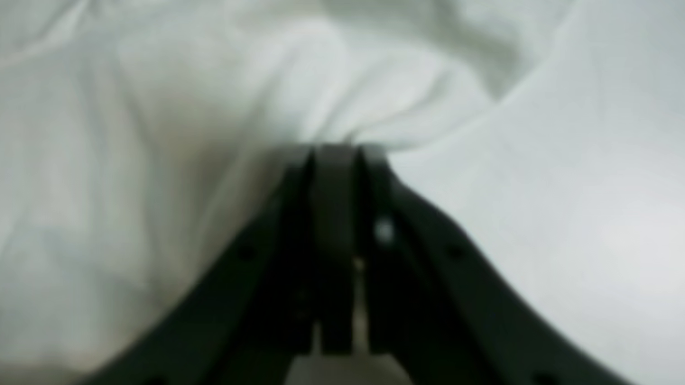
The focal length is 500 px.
Q: How far apart, point to point, are the spot at (581, 368) and the spot at (173, 352)?
A: 2 cm
B: 5 cm
A: B
Q: How far apart, point to point, are the spot at (666, 153) and the spot at (417, 229)?
A: 10 cm
B: 14 cm
A: A
Q: What's the depth of the spot at (581, 368) in this frame?
A: 6 cm
B: 3 cm
A: A
Q: Guess how far the spot at (666, 153) is from the lens.
A: 14 cm
B: 104 cm
C: 27 cm
D: 53 cm
A: A
Q: Camera-wise, the spot at (417, 229) or the spot at (652, 121), which is closer?
A: the spot at (652, 121)
B: the spot at (417, 229)
A: B
